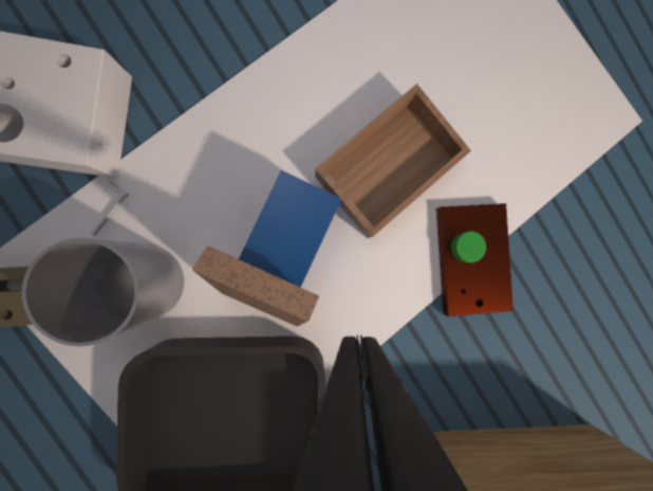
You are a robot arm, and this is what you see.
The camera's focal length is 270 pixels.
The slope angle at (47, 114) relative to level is 0 deg.
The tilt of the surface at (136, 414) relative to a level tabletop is 90 deg.
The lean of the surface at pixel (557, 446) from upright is 0 deg.
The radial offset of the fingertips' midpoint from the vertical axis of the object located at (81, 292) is 17cm.
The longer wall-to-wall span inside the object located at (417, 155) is 11cm.
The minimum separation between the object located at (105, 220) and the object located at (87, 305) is 2cm.
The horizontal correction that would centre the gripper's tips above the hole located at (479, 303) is 14cm.
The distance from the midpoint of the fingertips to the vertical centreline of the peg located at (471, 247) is 13cm.
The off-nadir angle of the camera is 3 deg.
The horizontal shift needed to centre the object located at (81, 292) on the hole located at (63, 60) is 18cm.
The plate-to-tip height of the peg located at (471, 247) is 1cm.
